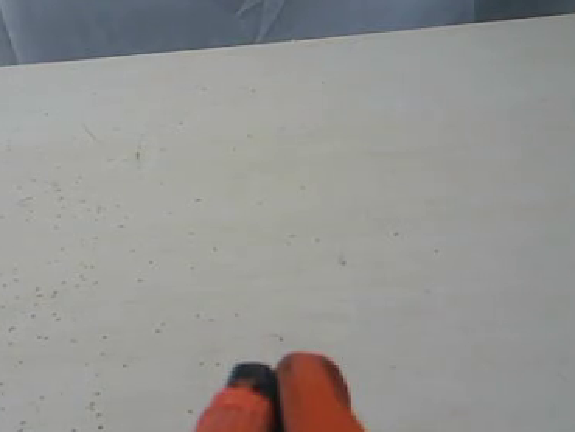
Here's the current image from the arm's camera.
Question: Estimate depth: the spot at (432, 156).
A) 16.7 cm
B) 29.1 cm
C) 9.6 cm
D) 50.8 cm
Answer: D) 50.8 cm

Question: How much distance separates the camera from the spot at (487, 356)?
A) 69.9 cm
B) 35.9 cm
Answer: B) 35.9 cm

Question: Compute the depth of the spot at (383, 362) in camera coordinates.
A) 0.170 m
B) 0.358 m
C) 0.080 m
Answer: B) 0.358 m

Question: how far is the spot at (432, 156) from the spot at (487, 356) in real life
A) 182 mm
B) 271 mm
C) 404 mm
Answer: A) 182 mm

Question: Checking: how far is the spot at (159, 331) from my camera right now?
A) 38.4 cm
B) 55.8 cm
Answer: A) 38.4 cm

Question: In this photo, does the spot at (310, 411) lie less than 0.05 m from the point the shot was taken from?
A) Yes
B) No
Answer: B) No

